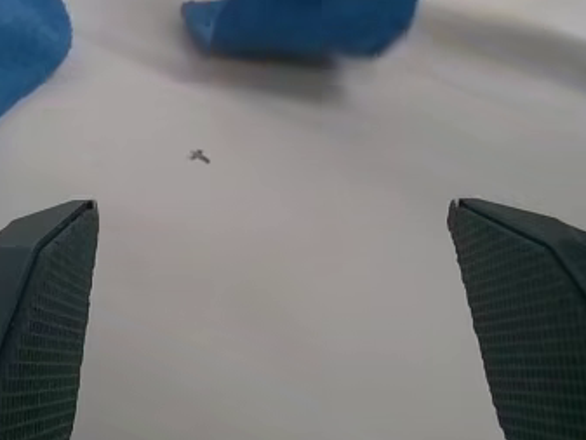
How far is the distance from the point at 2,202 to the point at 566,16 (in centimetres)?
38.7

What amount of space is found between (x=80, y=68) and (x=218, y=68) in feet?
0.197

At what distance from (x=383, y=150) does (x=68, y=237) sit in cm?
20.4

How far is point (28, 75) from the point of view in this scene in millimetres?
259

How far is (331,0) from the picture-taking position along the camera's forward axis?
275 millimetres

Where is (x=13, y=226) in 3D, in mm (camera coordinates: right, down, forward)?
(-36, 1, 85)

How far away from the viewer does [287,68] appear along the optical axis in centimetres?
31.1

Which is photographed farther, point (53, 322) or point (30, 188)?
point (30, 188)

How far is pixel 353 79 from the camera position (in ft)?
1.043

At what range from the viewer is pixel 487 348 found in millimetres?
98

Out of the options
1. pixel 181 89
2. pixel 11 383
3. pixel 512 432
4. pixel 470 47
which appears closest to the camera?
pixel 11 383

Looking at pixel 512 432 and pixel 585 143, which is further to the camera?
pixel 585 143

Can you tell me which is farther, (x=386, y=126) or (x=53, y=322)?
(x=386, y=126)

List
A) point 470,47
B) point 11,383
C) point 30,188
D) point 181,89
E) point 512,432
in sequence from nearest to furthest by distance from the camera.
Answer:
point 11,383
point 512,432
point 30,188
point 181,89
point 470,47

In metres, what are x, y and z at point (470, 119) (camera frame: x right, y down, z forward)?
(0.078, -0.045, 0.315)

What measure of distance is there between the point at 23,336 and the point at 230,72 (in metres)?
0.244

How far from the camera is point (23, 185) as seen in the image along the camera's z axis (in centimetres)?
21.3

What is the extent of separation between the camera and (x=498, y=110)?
1.075 ft

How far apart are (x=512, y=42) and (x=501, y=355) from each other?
0.341 m

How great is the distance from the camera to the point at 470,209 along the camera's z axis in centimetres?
10.3

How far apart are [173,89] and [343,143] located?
7.3cm

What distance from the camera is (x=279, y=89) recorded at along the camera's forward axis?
11.60 inches

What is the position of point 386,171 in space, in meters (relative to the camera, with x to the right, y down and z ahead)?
(0.035, -0.019, 0.266)
